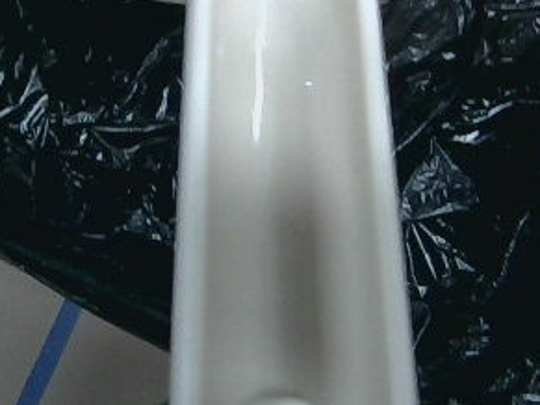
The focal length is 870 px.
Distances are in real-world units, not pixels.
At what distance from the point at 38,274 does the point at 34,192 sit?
1.21 inches

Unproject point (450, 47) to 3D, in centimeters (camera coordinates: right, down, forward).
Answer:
(8.2, -7.1, 39.8)

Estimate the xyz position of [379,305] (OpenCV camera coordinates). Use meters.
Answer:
(0.015, 0.014, 0.124)

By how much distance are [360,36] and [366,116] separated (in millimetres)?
13

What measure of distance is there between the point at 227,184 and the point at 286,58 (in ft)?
0.080

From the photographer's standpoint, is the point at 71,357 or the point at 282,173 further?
the point at 71,357

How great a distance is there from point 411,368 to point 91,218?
0.727ft

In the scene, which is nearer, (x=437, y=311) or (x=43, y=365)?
(x=437, y=311)

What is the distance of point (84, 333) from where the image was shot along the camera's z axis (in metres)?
0.392

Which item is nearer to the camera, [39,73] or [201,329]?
[201,329]

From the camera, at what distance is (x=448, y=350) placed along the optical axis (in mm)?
330

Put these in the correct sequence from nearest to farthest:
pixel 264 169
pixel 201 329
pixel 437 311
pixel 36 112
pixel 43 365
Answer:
1. pixel 201 329
2. pixel 264 169
3. pixel 36 112
4. pixel 437 311
5. pixel 43 365

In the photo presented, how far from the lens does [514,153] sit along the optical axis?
1.217 feet

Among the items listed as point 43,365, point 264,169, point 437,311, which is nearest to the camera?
point 264,169

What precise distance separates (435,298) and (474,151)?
0.067 meters

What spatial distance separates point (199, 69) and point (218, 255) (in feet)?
0.092

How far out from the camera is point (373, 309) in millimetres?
125

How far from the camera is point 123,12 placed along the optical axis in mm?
331

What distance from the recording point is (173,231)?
0.327 metres

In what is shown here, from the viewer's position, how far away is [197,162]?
125 mm

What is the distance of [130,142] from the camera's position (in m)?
0.328

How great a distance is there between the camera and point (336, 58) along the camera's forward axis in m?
0.140

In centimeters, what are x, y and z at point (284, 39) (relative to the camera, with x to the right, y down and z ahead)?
(0.2, -2.7, 14.5)
